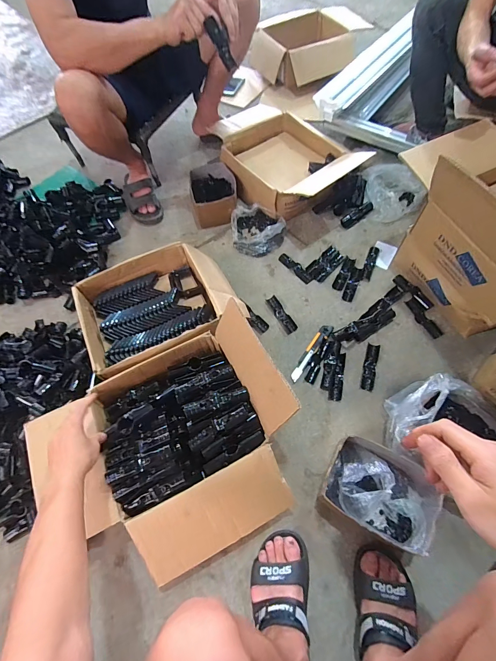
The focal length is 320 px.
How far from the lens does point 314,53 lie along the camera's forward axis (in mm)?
1310

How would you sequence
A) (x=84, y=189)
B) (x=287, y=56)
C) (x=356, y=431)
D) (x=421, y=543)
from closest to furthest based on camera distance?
(x=421, y=543) < (x=356, y=431) < (x=84, y=189) < (x=287, y=56)

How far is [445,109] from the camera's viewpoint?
1110 millimetres

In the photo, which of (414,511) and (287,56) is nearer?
(414,511)

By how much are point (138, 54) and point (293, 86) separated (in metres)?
0.89

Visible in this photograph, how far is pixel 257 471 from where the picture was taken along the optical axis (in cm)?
63.4

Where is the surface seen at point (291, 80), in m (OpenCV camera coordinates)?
(0.189, -1.097, 1.416)

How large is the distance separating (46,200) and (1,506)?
92.3 cm

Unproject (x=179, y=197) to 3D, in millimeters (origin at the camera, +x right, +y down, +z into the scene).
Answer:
(-253, -487, 1185)

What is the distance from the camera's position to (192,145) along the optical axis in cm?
132.1

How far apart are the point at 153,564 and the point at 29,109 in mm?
1960

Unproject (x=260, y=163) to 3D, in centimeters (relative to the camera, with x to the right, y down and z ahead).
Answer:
(4.2, -56.3, 108.8)

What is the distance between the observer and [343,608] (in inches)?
24.47

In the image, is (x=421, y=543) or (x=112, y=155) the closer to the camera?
(x=421, y=543)

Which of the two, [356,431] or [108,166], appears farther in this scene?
[108,166]

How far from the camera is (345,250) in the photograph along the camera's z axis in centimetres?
102.2

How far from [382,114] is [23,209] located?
1.37m

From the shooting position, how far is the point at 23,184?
1.26 meters

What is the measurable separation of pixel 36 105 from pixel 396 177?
1.68 meters

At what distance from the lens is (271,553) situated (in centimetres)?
64.5

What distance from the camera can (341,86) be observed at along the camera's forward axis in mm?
1075

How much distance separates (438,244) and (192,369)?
0.66 m

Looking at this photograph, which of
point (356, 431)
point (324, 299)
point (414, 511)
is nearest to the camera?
point (414, 511)
